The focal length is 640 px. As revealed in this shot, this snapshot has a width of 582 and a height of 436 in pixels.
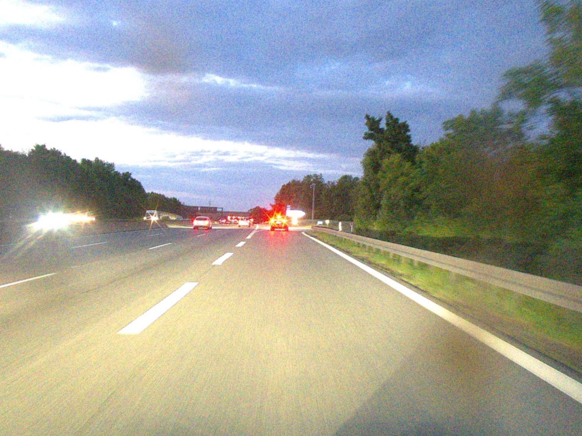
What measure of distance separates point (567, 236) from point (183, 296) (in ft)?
36.7

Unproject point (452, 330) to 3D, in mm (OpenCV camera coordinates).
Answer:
(2156, 1432, 8479)

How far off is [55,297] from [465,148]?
74.1 ft

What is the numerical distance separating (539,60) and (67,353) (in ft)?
48.7

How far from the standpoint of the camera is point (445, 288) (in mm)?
13061

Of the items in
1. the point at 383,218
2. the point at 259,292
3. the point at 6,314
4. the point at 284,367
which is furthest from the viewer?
the point at 383,218

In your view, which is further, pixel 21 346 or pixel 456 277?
pixel 456 277

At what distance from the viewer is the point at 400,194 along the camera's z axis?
3807cm

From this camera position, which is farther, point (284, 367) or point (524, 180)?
point (524, 180)

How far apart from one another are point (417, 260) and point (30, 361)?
529 inches

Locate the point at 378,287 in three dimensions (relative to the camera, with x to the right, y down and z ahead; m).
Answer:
(1.89, 1.43, 13.68)

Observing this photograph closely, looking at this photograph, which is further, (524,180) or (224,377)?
(524,180)

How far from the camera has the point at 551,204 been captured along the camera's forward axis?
54.4ft

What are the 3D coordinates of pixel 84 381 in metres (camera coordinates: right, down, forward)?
(-1.89, 1.43, 5.83)

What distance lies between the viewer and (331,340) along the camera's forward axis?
784 centimetres

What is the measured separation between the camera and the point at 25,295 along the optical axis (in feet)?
39.8

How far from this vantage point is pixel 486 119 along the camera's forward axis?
104 feet

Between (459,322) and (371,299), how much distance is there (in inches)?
108

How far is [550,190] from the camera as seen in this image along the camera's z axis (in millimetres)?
16797

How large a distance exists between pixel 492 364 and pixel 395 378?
49.3 inches

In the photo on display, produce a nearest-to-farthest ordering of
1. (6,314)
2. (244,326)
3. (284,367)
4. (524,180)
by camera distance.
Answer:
(284,367)
(244,326)
(6,314)
(524,180)

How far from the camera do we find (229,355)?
7130mm

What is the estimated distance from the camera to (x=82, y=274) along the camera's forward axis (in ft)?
53.8
